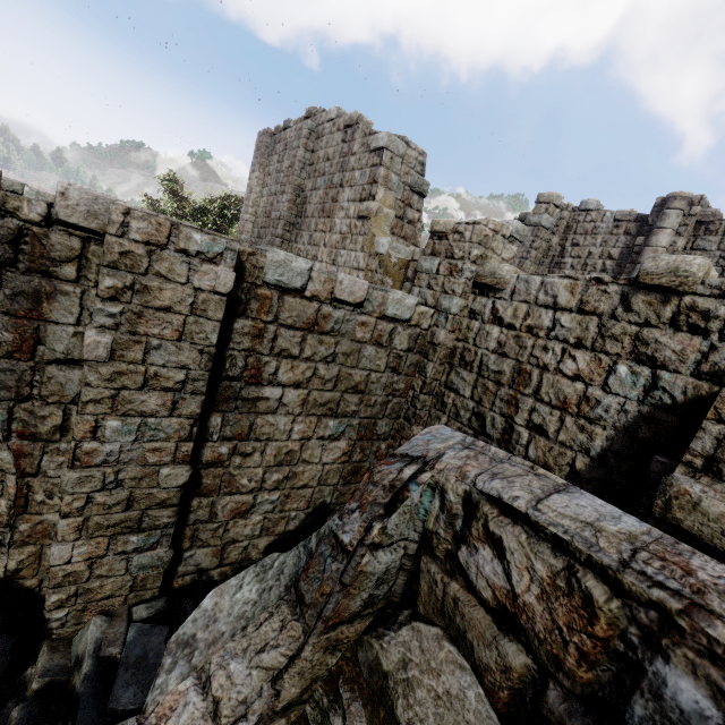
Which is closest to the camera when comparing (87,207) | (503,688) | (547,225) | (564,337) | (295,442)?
(503,688)

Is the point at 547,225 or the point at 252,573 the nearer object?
the point at 252,573

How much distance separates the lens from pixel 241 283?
16.0 ft

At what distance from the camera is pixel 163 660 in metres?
1.37

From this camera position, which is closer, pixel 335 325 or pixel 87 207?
pixel 87 207

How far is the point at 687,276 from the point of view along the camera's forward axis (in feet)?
14.2

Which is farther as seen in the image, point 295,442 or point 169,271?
point 295,442

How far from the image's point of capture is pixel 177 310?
13.9 ft

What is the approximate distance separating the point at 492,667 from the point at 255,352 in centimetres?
480

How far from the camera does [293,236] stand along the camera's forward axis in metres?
13.8

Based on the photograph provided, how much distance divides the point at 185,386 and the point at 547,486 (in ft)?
14.5

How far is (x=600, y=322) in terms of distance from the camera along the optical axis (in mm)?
5094

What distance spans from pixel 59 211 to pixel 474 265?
6010 millimetres

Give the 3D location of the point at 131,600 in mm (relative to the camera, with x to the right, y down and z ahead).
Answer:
(-3219, 3330, 5062)

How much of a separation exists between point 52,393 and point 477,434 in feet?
20.0

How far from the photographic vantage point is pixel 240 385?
17.5 ft

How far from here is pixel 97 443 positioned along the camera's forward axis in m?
4.21

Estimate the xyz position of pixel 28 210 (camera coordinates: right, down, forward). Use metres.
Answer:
(-3.27, -1.49, 3.55)

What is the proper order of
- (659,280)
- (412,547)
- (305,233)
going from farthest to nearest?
(305,233) → (659,280) → (412,547)

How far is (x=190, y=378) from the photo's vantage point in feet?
15.0

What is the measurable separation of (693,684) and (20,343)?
5.34 meters

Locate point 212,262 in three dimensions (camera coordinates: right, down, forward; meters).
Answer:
(-1.77, -1.18, 4.28)

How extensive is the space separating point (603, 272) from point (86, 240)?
15.8 meters
